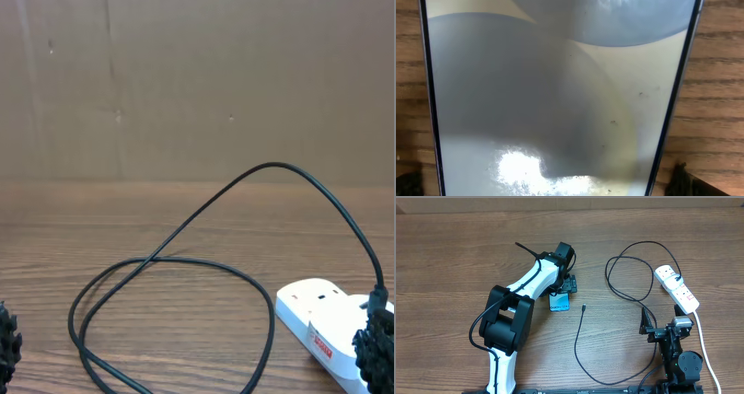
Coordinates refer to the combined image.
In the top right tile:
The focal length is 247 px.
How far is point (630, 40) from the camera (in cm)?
7.2
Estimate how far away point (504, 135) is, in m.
0.085
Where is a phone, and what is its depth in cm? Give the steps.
Pixel: (552, 115)
Edge pixels: (430, 99), (675, 99)
Size in pixels = 675 − 430 = 245 px
True size ≈ 8.2 cm
Distance = focal length × true size / size in pixels = 247 × 8.2 / 245 = 8.3 cm
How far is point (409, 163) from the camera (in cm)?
9.3
